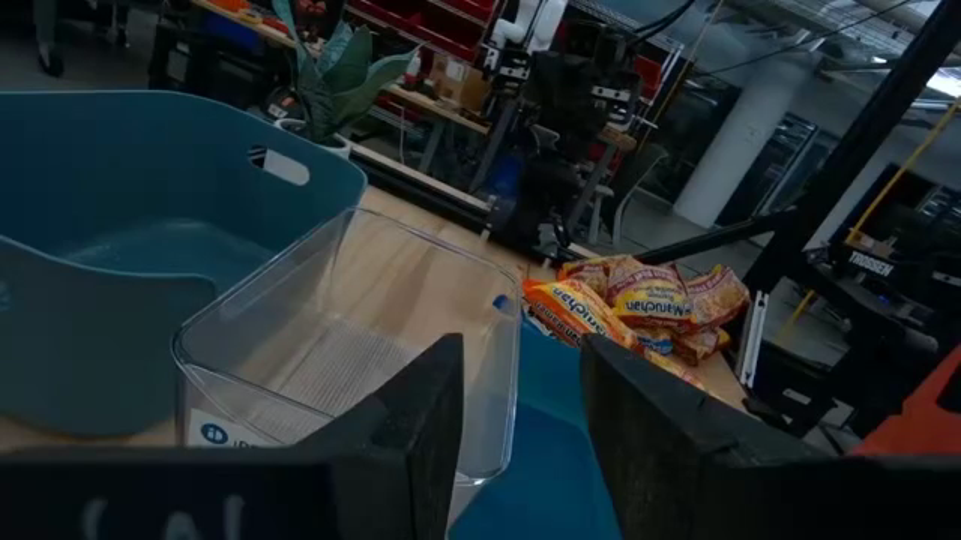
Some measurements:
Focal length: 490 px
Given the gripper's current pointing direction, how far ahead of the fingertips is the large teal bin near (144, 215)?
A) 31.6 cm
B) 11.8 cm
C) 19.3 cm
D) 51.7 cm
A)
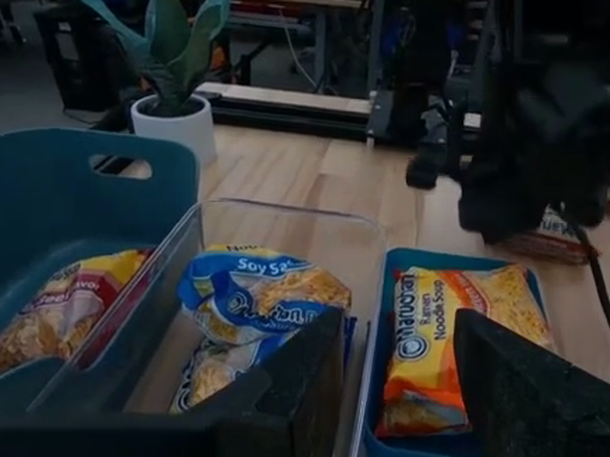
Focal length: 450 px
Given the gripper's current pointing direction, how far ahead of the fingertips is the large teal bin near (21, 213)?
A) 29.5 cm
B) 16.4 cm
A)
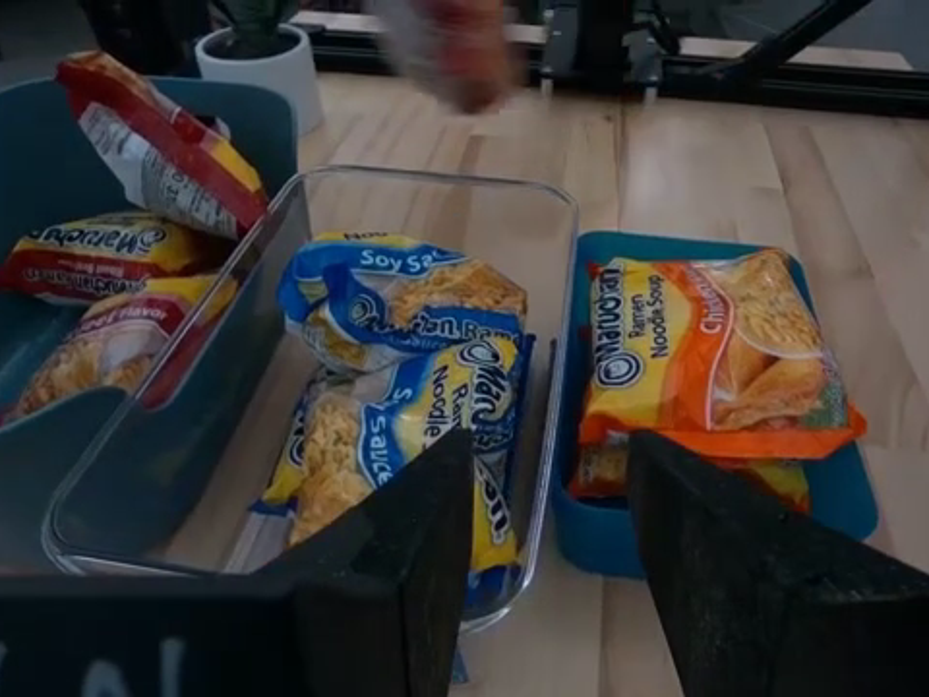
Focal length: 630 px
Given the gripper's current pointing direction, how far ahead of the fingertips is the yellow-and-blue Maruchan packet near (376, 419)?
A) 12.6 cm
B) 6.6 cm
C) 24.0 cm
A)
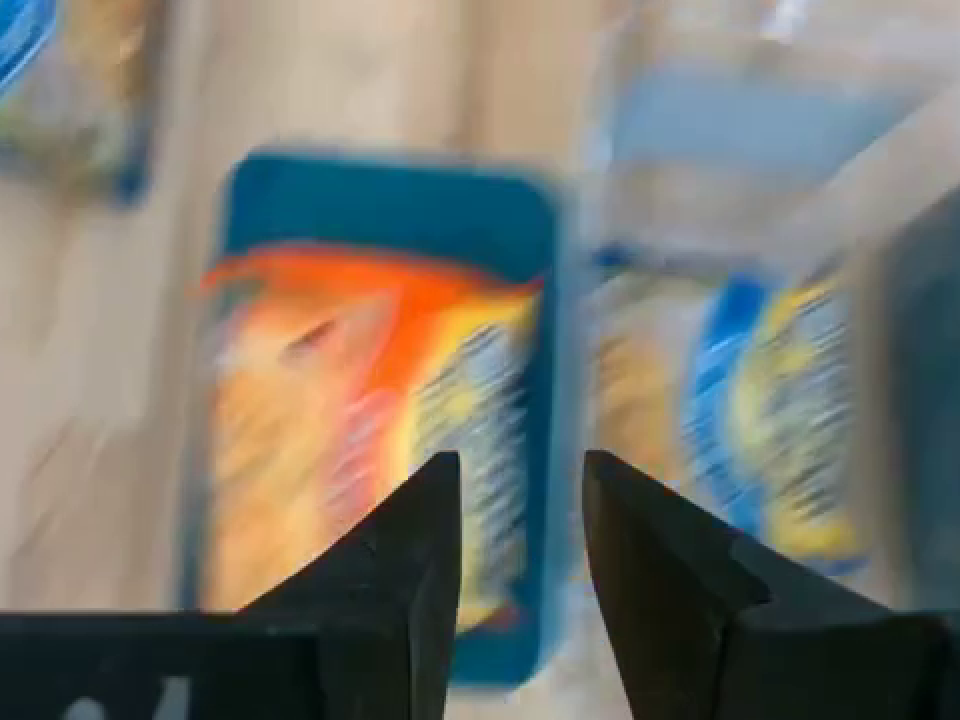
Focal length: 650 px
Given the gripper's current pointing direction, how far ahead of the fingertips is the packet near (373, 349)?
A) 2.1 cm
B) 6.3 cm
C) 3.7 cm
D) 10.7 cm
D)
